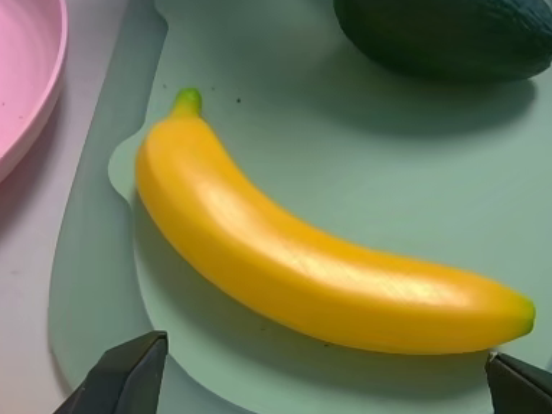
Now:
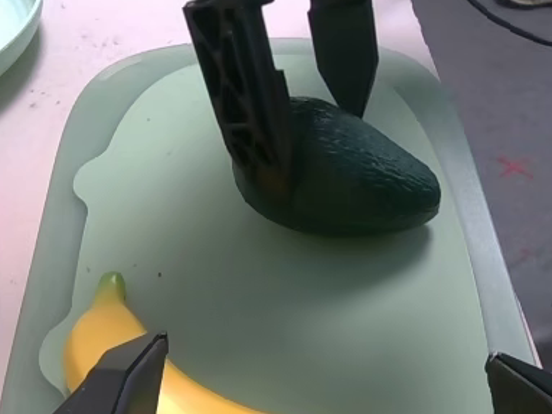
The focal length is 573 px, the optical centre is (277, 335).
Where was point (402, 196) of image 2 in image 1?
[518, 35]
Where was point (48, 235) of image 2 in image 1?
[125, 47]
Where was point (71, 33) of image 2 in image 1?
out of view
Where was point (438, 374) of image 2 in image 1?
[525, 234]
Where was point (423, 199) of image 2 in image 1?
[539, 43]
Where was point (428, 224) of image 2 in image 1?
[536, 79]
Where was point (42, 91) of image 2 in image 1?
out of view
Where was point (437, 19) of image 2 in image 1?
out of view
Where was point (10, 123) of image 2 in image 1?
out of view
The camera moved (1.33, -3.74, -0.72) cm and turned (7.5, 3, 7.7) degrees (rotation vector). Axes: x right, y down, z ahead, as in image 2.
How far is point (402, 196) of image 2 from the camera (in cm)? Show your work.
In image 1: (518, 35)
Lens distortion: small
Without the rotation = (518, 35) rotated by (-7.5, -3, -7.7) degrees = (437, 104)
Disparity in y = 104 - 196 = -92 px
Pixels from centre = 104 - 335 = -231 px
Depth = (focal length * move down - pixels from centre * move ahead) / disparity = (573 * (-3.74) - (-231) * (-0.72)) / (-92) = (-2143.02 - 166.32) / (-92) = -2309.34 / (-92) = 25.1 cm
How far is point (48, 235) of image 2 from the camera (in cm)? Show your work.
In image 1: (125, 47)
Lens distortion: small
Without the rotation = (125, 47) rotated by (-7.5, -3, -7.7) degrees = (70, 155)
Disparity in y = 155 - 235 = -80 px
Pixels from centre = 155 - 335 = -180 px
Depth = (focal length * move down - pixels from centre * move ahead) / disparity = (573 * (-3.74) - (-180) * (-0.72)) / (-80) = (-2143.02 - 129.6) / (-80) = -2272.62 / (-80) = 28.4 cm
